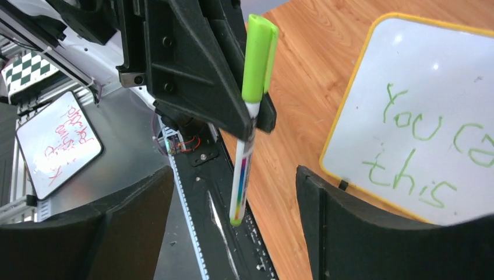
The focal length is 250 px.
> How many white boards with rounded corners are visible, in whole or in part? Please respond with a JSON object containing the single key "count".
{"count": 2}
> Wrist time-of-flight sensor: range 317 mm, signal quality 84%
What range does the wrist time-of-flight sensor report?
317 mm
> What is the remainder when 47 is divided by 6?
5
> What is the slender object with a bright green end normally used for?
Writing or drawing
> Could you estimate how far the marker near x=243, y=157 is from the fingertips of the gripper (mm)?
about 10 mm
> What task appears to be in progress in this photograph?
A robot appears to be writing a message on a whiteboard with a green marker.
